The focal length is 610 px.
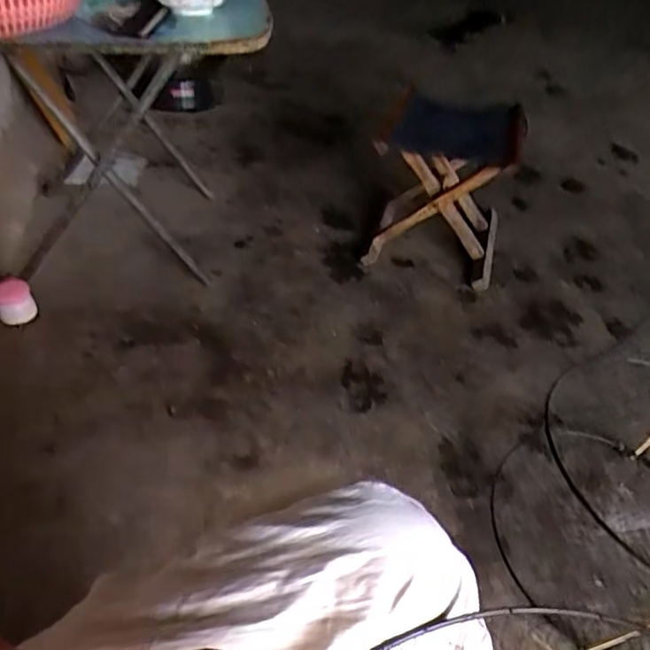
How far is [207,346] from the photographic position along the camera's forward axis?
106.5cm

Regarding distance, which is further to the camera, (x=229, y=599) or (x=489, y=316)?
(x=489, y=316)

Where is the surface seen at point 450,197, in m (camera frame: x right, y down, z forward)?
(0.244, -0.249, 1.183)

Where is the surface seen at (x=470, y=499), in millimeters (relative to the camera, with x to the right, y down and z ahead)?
(205, 246, 855)

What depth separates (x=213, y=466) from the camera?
0.845 metres

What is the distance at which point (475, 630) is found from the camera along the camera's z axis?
0.359m

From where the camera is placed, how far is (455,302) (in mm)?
1130

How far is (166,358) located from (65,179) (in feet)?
2.592

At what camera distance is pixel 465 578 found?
329 mm

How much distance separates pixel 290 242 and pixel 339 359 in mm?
366

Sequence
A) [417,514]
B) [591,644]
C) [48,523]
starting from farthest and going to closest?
1. [48,523]
2. [591,644]
3. [417,514]

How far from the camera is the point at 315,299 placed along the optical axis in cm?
118.2

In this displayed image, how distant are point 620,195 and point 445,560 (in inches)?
61.59

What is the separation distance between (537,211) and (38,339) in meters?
1.110

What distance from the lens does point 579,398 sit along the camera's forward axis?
3.143ft

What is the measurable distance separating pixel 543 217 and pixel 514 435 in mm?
680

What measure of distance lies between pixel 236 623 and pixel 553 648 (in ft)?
1.855

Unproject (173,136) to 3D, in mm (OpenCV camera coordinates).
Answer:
(-438, -543, 1753)

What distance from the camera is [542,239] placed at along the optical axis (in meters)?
1.396

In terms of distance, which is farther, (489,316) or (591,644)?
(489,316)

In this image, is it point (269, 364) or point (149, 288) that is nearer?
point (269, 364)

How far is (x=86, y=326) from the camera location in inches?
42.30

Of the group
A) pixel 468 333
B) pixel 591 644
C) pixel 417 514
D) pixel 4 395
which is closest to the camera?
pixel 417 514
